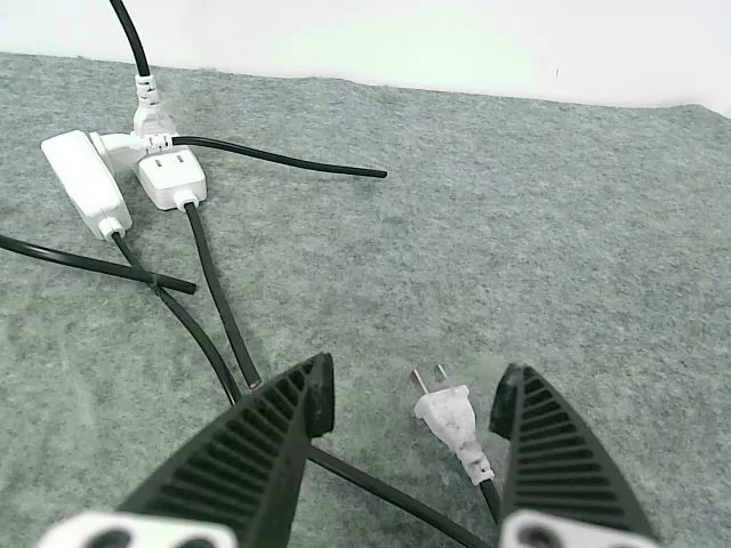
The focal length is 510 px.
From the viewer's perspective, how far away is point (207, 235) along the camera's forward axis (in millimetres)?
260

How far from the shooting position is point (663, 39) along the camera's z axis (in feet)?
1.375

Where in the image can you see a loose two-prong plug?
[448,413]

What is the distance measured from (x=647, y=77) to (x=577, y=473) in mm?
447

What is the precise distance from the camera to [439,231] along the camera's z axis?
28.4 centimetres

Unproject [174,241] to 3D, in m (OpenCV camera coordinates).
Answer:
(-0.099, -0.016, 0.255)

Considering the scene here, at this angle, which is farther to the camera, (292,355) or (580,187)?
(580,187)

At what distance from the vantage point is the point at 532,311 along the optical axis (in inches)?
9.99

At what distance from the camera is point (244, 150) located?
0.904ft

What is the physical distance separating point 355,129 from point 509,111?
4.78 inches

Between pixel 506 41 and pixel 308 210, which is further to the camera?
pixel 506 41

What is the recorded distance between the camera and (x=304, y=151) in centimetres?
31.6

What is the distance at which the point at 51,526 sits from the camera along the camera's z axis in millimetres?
167

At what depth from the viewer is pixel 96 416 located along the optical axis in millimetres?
193

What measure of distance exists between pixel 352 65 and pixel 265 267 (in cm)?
20.9

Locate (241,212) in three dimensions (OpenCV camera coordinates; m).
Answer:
(-0.071, -0.033, 0.273)

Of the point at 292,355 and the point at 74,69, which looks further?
the point at 74,69
